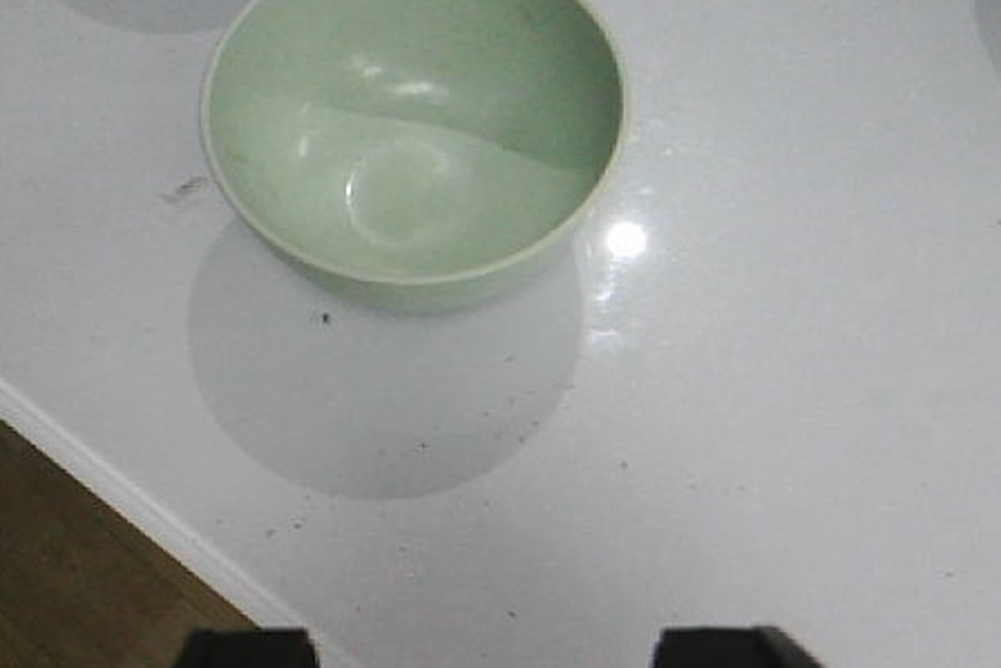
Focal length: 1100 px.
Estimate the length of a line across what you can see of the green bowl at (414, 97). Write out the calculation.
Physical size ~ 12.4 cm
Edge pixels: (256, 2), (573, 224)
Size in pixels = sqrt((573 - 256)**2 + (224 - 2)**2) = 387 px
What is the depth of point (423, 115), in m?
0.396
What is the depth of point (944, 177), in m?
0.406
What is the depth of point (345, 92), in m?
0.388
